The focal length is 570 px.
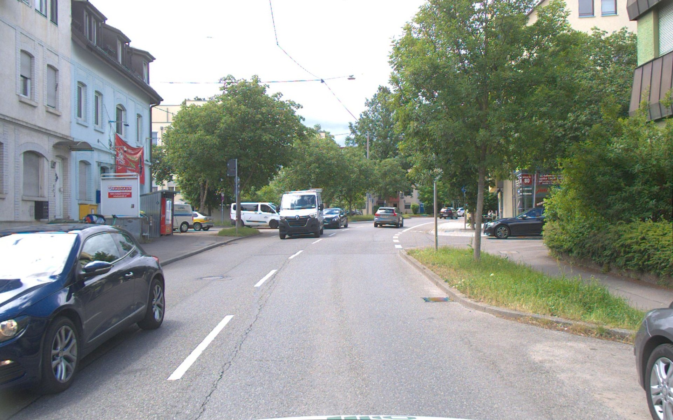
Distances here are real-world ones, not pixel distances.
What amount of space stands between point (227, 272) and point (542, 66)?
8.57m

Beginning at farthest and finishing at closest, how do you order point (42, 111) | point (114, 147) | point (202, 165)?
point (202, 165) → point (114, 147) → point (42, 111)

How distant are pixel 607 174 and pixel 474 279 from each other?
178 inches

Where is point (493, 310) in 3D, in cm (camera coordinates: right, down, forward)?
(219, 144, 820)

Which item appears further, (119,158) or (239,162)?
(239,162)

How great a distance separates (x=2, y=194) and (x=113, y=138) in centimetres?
942

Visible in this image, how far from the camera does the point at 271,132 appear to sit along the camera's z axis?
33783 millimetres

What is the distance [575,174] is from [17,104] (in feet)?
55.0

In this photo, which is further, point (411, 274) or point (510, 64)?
point (411, 274)

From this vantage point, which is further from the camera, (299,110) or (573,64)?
(299,110)

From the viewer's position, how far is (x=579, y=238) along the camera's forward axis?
13312mm

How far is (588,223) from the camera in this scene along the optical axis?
43.8ft

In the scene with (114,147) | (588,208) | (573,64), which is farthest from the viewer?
(114,147)

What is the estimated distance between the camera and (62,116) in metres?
21.2

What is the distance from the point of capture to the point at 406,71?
39.9ft

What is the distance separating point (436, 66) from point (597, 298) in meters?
5.70

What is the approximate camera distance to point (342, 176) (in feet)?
195

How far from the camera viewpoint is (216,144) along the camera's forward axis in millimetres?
32548

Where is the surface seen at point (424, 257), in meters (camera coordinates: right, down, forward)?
(2.23, 1.32, 15.28)

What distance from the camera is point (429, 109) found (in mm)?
11799

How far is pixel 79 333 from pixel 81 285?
421 mm

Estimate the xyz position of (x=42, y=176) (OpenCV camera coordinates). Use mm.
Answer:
(-10424, -987, 19689)

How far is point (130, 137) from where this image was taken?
93.3ft
